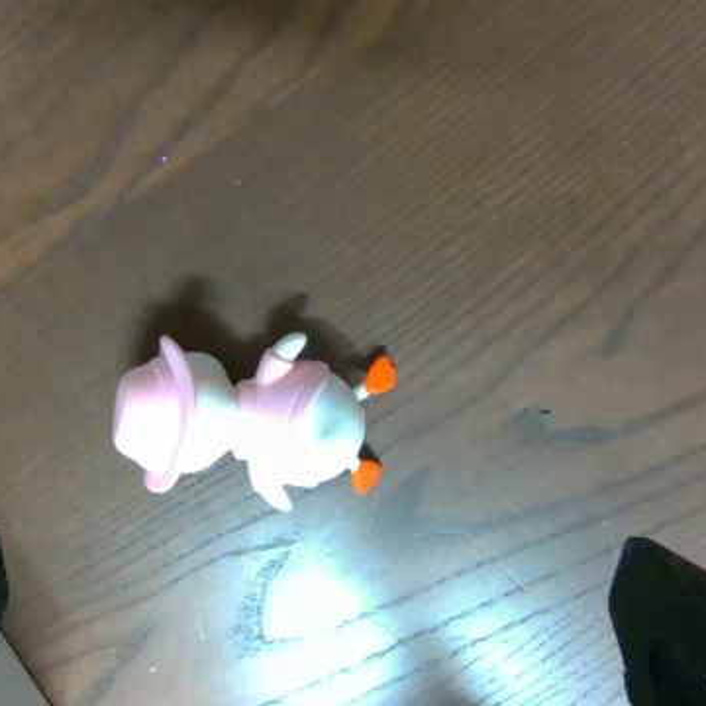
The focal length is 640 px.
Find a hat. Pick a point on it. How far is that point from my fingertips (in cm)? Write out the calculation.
Where the fingertips would meet: pixel (296, 583), depth ≈ 9.5 cm
Hat: pixel (157, 385), depth ≈ 25.6 cm
Ahead = object depth − fingertip depth = 25.6 − 9.5 = 16.1 cm
Right of the fingertips ≈ -5.6 cm
Down from the fingertips ≈ -2.1 cm
Total distance = √(ahead² + right² + down²) = √(16.1² + (-5.6)² + (-2.1)²) = 17.2 cm
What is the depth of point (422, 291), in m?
0.29
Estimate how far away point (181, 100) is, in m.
0.29
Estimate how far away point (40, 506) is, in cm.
31.4
